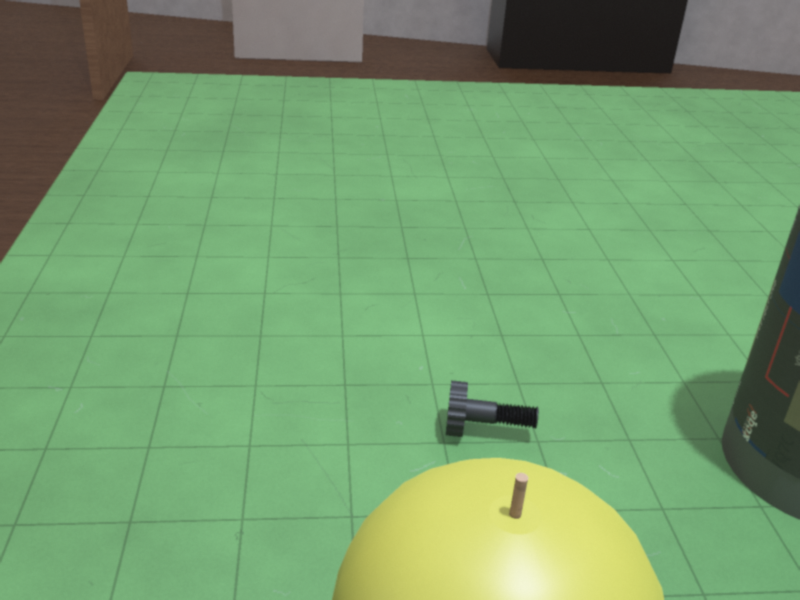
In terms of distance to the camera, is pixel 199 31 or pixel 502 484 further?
pixel 199 31

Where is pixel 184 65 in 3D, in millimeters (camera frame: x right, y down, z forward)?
(-785, -854, 3023)

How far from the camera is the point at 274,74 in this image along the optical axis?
2.991m

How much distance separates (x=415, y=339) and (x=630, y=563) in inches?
7.16

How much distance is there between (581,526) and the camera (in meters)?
0.168

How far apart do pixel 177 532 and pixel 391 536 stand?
102mm

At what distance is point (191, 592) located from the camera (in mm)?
229

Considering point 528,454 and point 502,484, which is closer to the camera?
point 502,484

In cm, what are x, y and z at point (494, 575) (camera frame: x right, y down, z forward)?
(1.8, 5.2, 15.7)

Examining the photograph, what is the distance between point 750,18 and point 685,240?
3.318 metres

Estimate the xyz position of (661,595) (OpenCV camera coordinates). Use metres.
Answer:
(0.055, 0.062, 0.175)

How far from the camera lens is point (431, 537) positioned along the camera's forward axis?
165mm

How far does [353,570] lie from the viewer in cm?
17.4

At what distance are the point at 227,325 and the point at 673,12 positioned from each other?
3231 mm

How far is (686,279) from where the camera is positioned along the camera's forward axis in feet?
1.303

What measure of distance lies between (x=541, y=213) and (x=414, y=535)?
1.013 ft

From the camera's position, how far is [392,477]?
27.1 centimetres

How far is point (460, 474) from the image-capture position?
0.181 m

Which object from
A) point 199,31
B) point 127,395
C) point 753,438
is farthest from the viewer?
point 199,31

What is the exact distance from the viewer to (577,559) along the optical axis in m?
0.161

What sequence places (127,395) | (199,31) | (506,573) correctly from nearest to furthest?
1. (506,573)
2. (127,395)
3. (199,31)

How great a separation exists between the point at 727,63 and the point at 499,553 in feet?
11.984
